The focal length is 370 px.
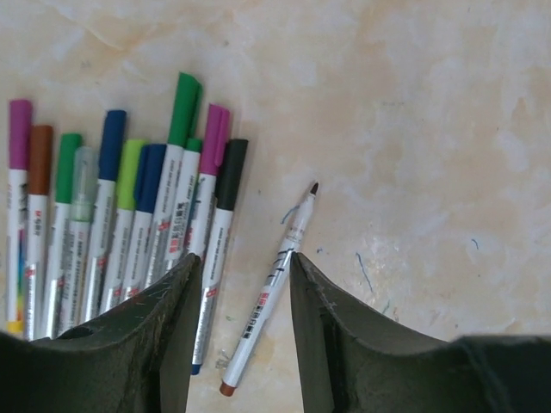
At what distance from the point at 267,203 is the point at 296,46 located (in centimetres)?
9.5

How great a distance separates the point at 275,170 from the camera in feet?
0.73

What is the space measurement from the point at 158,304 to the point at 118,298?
0.489 feet

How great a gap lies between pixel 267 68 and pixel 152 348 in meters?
0.19

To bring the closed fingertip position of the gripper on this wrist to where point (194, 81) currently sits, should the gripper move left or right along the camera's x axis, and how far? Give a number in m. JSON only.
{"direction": "left", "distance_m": 0.036}

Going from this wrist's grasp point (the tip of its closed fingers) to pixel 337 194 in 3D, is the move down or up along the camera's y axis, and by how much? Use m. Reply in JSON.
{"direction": "up", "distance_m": 0.028}

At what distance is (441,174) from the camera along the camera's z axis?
0.22 meters

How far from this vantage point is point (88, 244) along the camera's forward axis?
0.22m

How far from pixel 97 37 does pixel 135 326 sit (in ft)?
0.69

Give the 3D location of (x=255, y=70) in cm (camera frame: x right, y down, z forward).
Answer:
(-1.2, -8.1, 22.3)

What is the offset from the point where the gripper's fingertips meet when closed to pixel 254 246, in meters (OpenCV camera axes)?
(-0.001, 0.003, 0.077)

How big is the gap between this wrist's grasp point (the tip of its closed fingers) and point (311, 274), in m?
0.04

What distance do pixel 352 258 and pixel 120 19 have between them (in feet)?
0.66

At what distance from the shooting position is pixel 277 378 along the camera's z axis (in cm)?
22.6

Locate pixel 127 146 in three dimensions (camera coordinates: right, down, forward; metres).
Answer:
(-0.087, -0.035, 0.214)

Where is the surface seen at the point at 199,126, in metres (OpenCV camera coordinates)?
(-0.046, -0.048, 0.223)

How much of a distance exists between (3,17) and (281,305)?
0.25m

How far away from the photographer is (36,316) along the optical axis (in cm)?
21.7

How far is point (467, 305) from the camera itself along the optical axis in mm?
224

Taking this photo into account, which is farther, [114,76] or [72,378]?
[114,76]

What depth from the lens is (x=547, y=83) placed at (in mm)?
222

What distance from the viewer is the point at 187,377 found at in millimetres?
109

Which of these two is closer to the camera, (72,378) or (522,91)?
(72,378)

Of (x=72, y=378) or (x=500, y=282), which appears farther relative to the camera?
(x=500, y=282)

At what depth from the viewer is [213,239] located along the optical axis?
0.725 ft
